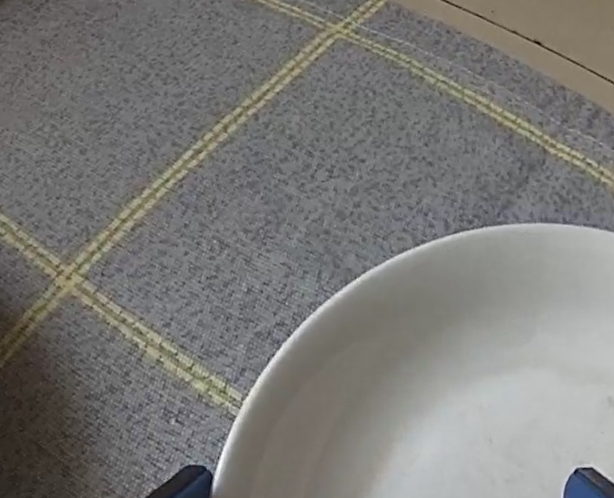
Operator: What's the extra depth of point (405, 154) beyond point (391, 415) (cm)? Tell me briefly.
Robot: It's 7.5 cm farther away.
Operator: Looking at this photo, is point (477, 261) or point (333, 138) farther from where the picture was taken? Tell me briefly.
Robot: Point (333, 138) is the more distant one.
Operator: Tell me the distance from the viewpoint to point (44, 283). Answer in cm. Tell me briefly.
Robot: I'd estimate 21.4 cm.
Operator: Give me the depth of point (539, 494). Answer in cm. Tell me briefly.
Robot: Roughly 15.9 cm.
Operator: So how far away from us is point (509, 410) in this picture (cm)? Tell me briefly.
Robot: 17.0 cm, roughly.
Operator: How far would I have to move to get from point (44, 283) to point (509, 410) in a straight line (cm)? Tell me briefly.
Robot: I'd say 15.1 cm.
